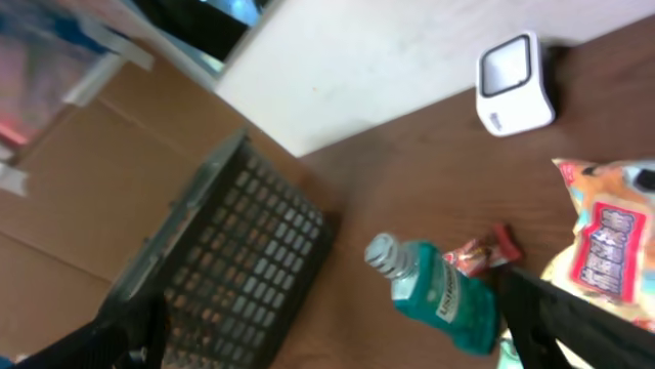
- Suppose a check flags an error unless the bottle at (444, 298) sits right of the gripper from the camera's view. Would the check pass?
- yes
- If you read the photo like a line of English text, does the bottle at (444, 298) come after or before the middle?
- after
